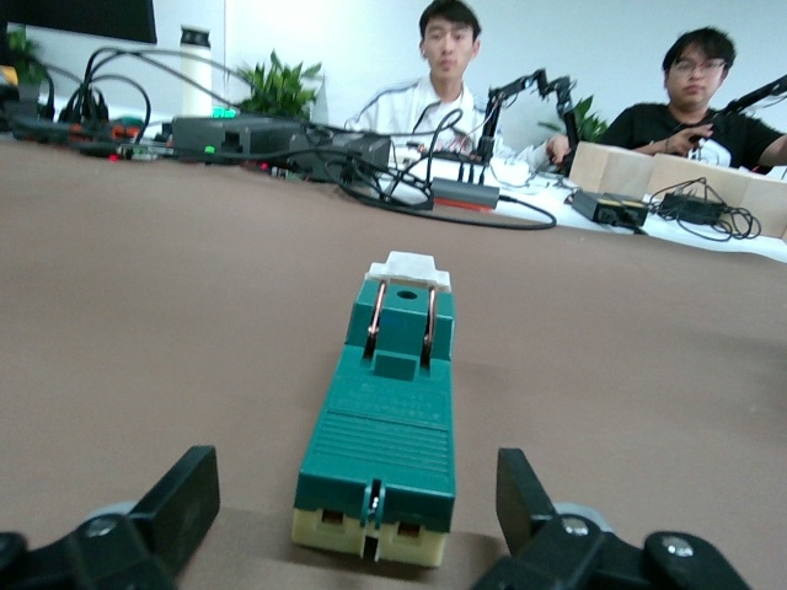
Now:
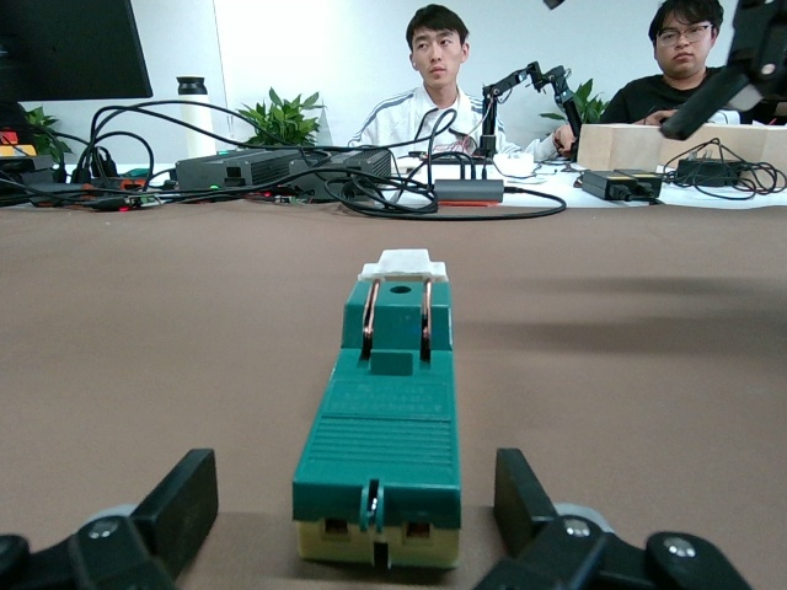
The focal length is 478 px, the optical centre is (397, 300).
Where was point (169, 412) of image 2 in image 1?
[164, 382]
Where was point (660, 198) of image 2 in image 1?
[644, 228]
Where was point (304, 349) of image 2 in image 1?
[298, 335]
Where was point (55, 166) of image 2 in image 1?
[43, 100]
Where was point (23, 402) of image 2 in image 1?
[14, 353]
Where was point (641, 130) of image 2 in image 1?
[635, 158]
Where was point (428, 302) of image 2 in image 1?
[431, 310]
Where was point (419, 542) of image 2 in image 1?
[408, 541]
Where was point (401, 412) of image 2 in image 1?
[402, 416]
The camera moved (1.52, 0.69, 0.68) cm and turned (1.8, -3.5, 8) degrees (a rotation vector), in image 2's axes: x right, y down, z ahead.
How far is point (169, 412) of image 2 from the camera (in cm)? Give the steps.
Match in image 1: (164, 382)
Lens distortion: small
Without the rotation = (164, 382) rotated by (-1.8, 3.5, -8) degrees = (212, 424)
Shift in x = 212 - 169 = 43 px
Pixels from centre = 212 - 397 = -185 px
Depth = (focal length * move right - pixels from centre * move ahead) / shift = (478 * 1.52 - (-185) * 0.68) / 43 = (726.56 - (-125.8)) / 43 = 852.36 / 43 = 19.8 cm
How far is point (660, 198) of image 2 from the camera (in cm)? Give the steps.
Match in image 1: (644, 228)
Lens distortion: small
Without the rotation = (644, 228) rotated by (-1.8, 3.5, -8) degrees = (669, 204)
Shift in x = 669 - 660 = 9 px, too small to triangulate
Depth ≈ 67.1 cm
